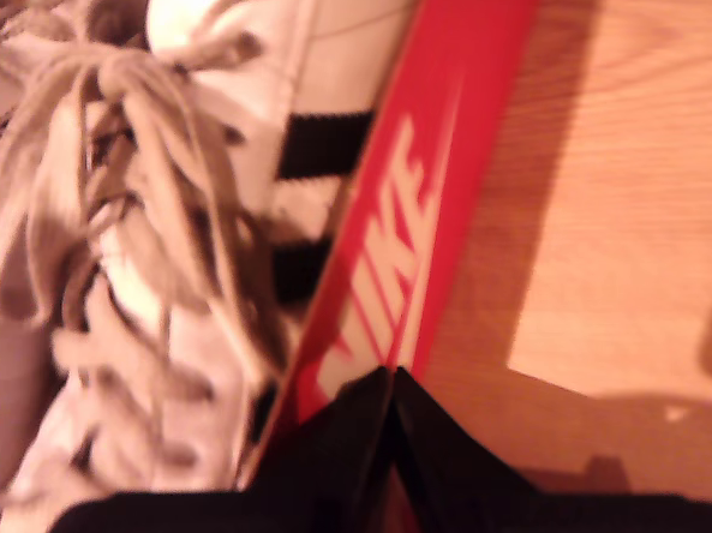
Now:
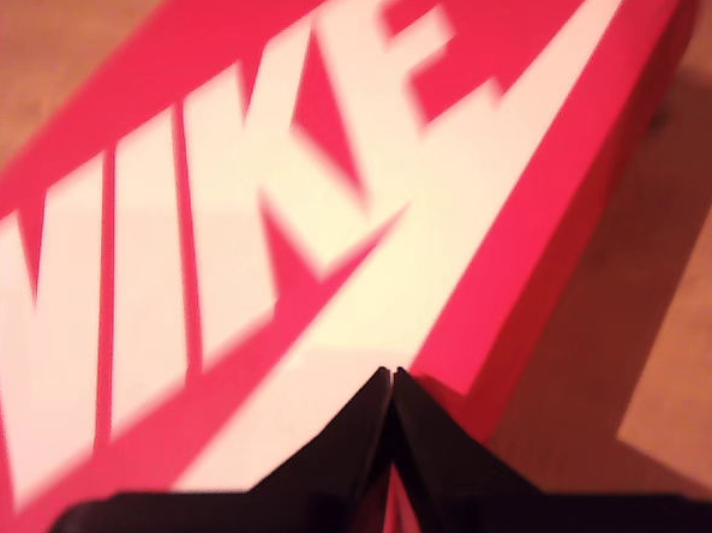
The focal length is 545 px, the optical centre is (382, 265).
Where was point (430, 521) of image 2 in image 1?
on the gripper
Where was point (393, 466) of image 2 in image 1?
on the gripper
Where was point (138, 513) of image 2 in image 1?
on the gripper
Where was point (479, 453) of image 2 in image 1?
on the gripper
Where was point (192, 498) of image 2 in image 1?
on the gripper
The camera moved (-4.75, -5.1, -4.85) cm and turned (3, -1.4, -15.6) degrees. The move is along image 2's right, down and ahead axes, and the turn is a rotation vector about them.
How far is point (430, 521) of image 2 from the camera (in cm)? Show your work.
Match in image 1: it moves with the camera, so can't triangulate
Estimated depth ≈ 8.2 cm
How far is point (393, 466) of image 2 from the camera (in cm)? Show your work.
Match in image 1: it moves with the camera, so can't triangulate
Estimated depth ≈ 11.6 cm
